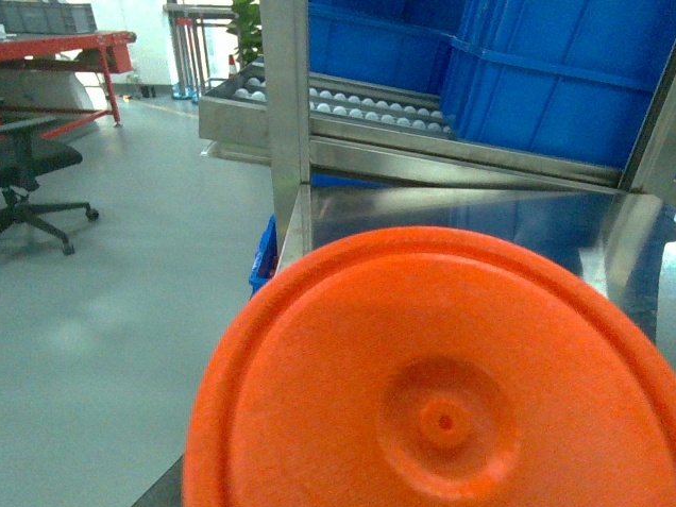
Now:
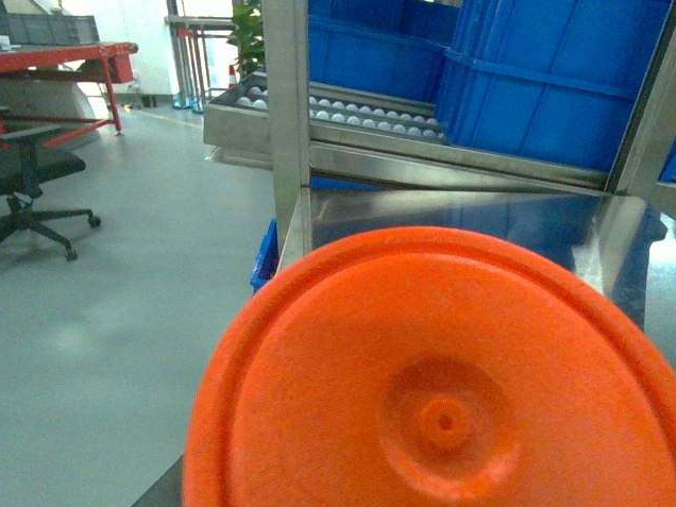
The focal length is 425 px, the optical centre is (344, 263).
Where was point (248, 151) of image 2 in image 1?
[245, 146]
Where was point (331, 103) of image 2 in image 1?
[332, 95]
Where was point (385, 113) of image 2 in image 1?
[388, 105]
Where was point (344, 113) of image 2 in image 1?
[346, 105]
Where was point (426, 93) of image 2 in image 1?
[431, 84]
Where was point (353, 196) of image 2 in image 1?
[355, 193]
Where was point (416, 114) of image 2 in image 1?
[420, 106]
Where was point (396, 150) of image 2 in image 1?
[400, 145]
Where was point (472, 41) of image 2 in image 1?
[481, 31]
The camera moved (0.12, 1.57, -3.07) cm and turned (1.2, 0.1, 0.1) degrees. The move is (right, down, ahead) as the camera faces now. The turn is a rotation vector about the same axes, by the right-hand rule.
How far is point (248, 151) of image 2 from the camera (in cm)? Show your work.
In image 1: (245, 146)
Lens distortion: small
Corrected for the turn = (245, 146) rotated by (-1.2, -0.1, -0.1) degrees = (245, 156)
Parallax in y = 156 − 151 = 5 px, too small to triangulate
Depth ≈ 78.5 cm
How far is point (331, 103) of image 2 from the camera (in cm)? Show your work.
In image 1: (332, 95)
Lens distortion: small
Corrected for the turn = (332, 95) rotated by (-1.2, -0.1, -0.1) degrees = (331, 105)
Parallax in y = 105 − 103 = 2 px, too small to triangulate
Depth ≈ 111.0 cm
